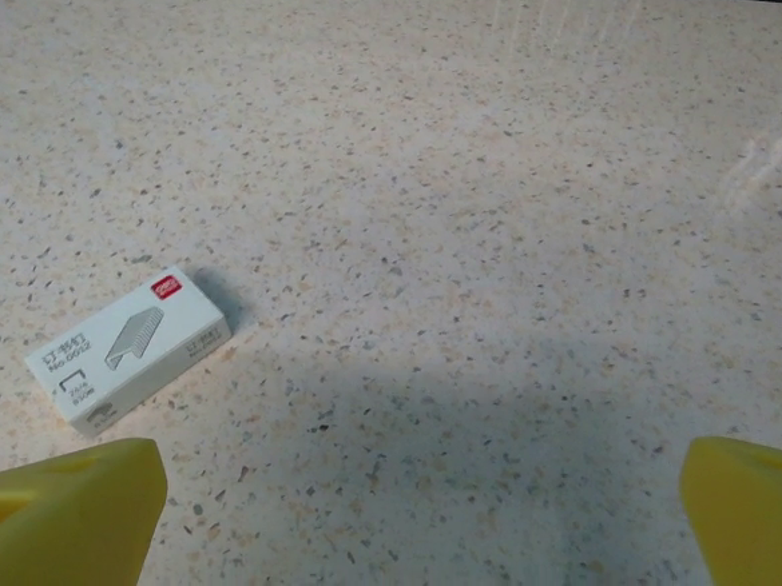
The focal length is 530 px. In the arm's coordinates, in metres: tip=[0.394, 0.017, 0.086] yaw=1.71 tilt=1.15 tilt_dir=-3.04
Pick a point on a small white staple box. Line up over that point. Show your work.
Small white staple box: at (104, 366)
Spot straight below the gripper: (400, 553)
Offset right in the picture ≈ -0.094 m
Offset up in the picture ≈ 0.048 m
Picture right, in the arm's axes = (cos(yaw), sin(yaw)) = (cos(1.71), sin(1.71)) = (-0.139, 0.990)
Picture up, in the arm's axes = (-sin(yaw), cos(yaw)) = (-0.990, -0.139)
Move = offset right · picture right + offset up · picture up = -0.094 · (-0.139, 0.990) + 0.048 · (-0.990, -0.139) = (-0.034, -0.100) m
Goal = tip + move = (0.394, 0.017) + (-0.034, -0.100) = (0.360, -0.083) m
Distance to move = √((-0.034)² + (-0.100)²) = 0.106 m
Lined up to begin with (within 0.02 m)? 0.106 ≥ 0.02, so no
